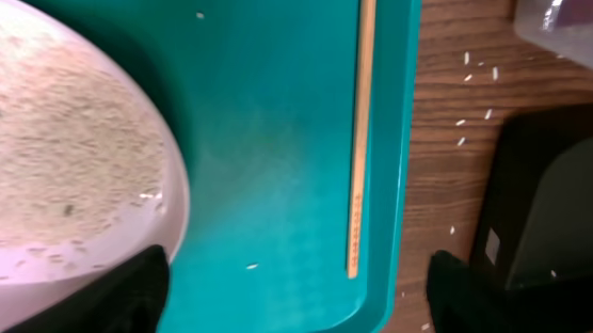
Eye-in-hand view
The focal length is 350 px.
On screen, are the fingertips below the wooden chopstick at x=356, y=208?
Yes.
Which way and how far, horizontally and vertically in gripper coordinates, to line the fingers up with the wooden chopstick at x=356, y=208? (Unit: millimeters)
Move the gripper 36 millimeters right and 61 millimeters down.
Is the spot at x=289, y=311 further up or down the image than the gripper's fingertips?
The spot at x=289, y=311 is further down in the image.
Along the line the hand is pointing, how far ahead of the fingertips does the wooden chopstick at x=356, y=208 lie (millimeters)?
105 millimeters or so.
